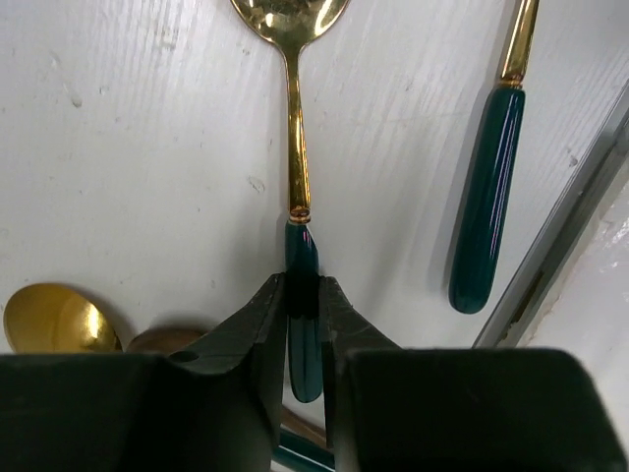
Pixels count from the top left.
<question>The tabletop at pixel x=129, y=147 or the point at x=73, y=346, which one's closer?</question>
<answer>From the camera's viewpoint, the closer of the point at x=73, y=346 and the tabletop at pixel x=129, y=147 is the tabletop at pixel x=129, y=147.</answer>
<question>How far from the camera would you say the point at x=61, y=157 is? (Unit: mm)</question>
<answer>From where the picture was taken, the point at x=61, y=157 is about 121 mm away.</answer>
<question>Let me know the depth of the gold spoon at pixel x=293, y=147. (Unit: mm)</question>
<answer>The gold spoon at pixel x=293, y=147 appears at a camera distance of 126 mm.</answer>
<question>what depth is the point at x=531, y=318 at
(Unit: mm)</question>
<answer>The estimated depth of the point at x=531, y=318 from the camera is 174 mm.</answer>
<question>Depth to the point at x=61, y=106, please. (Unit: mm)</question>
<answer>The z-distance from the camera to the point at x=61, y=106 is 115 mm.</answer>
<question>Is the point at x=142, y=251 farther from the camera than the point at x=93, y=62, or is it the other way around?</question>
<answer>When the point at x=142, y=251 and the point at x=93, y=62 are compared by camera distance, the farther is the point at x=142, y=251.</answer>
